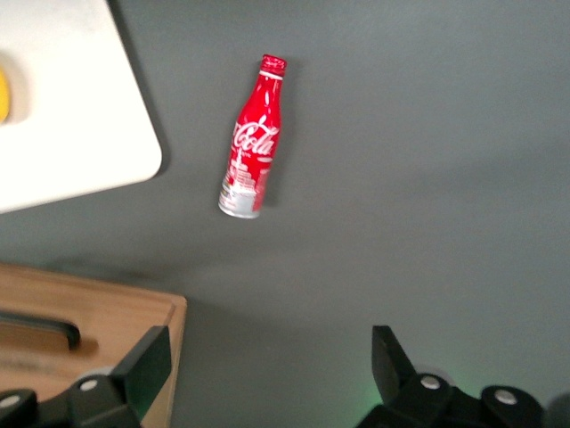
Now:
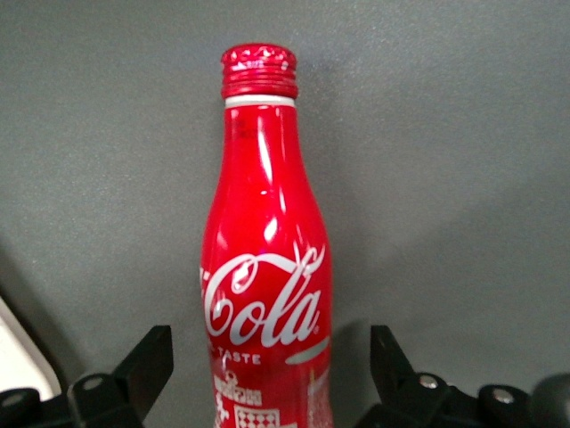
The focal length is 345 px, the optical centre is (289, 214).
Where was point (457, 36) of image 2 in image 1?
[350, 65]
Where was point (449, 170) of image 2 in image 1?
[333, 116]
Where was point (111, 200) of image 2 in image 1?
[199, 88]
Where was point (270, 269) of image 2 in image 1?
[261, 129]
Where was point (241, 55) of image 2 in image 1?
[269, 59]
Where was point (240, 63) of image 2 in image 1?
[268, 61]
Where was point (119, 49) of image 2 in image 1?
[219, 27]
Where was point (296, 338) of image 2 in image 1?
[262, 153]
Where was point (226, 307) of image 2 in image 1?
[244, 137]
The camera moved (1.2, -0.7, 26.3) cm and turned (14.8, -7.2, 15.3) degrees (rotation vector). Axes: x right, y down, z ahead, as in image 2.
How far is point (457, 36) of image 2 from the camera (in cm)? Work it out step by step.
Match in image 1: (350, 65)
Lens distortion: small
With the camera's turn undone = (350, 65) rotated by (-14.8, 7.2, -15.3) degrees = (361, 144)
Parallax in y = 144 - 36 = 108 px
Pixels from centre = 144 - 214 = -70 px
Depth = (focal length × move down - pixels from centre × move ahead) / parallax = (345 × (-0.7) - (-70) × 26.3) / 108 = (-241.5 - (-1841)) / 108 = 1599.5 / 108 = 14.8 cm
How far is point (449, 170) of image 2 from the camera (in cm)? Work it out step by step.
Match in image 1: (333, 116)
Lens distortion: small
With the camera's turn undone = (333, 116) rotated by (-14.8, 7.2, -15.3) degrees = (359, 192)
Parallax in x = 359 - 449 = -90 px
Pixels from centre = 359 - 289 = 70 px
Depth = (focal length × move right - pixels from centre × move ahead) / parallax = (345 × 1.2 - 70 × 26.3) / (-90) = (414 - 1841) / (-90) = -1427 / (-90) = 15.9 cm
